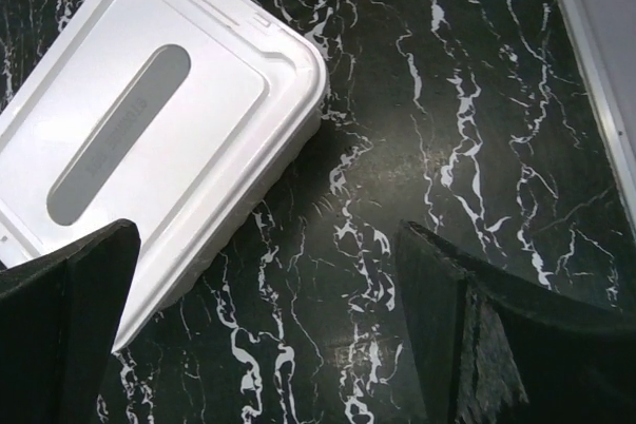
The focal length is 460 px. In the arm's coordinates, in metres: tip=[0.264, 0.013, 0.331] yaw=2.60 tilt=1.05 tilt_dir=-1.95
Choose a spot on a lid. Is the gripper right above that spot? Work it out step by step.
Lid: at (166, 97)
Where the gripper would land: (360, 239)
Offset right in the picture ≈ -0.127 m
Offset up in the picture ≈ 0.107 m
Picture right, in the arm's axes = (cos(yaw), sin(yaw)) = (cos(2.60), sin(2.60)) = (-0.857, 0.516)
Picture up, in the arm's axes = (-sin(yaw), cos(yaw)) = (-0.516, -0.857)
Move = offset right × picture right + offset up × picture up = -0.127 × (-0.857, 0.516) + 0.107 × (-0.516, -0.857) = (0.054, -0.157) m
Goal = tip + move = (0.264, 0.013) + (0.054, -0.157) = (0.318, -0.144) m
Length of the move = √(0.054² + (-0.157)²) = 0.166 m
Lined up (within 0.02 m)? 0.166 ≥ 0.02, so no
